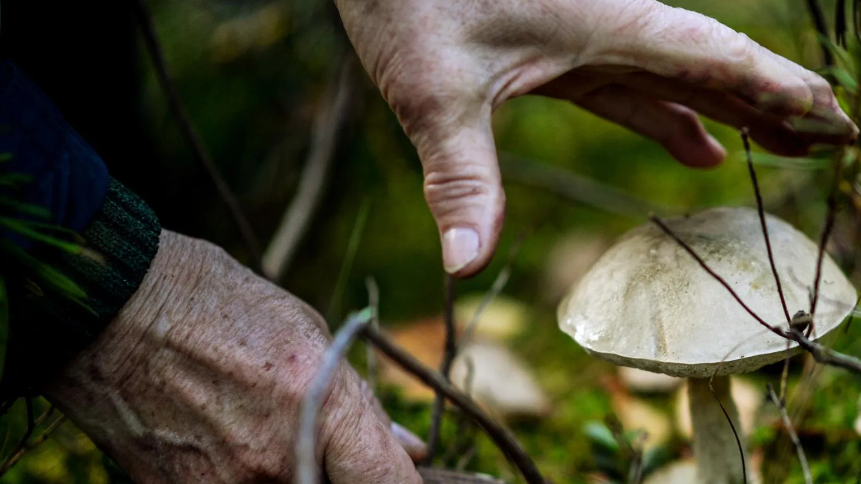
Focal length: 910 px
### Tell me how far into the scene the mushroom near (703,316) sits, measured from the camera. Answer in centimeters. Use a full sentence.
The camera depth at the mushroom near (703,316) is 27.7 centimetres.

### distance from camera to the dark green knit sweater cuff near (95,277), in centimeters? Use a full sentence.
The dark green knit sweater cuff near (95,277) appears at a camera distance of 28.2 centimetres.

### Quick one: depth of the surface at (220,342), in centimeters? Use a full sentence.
The surface at (220,342) has a depth from the camera of 29.2 centimetres.

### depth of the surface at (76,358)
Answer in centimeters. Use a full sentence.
From the lens, the surface at (76,358) is about 28.7 centimetres away.

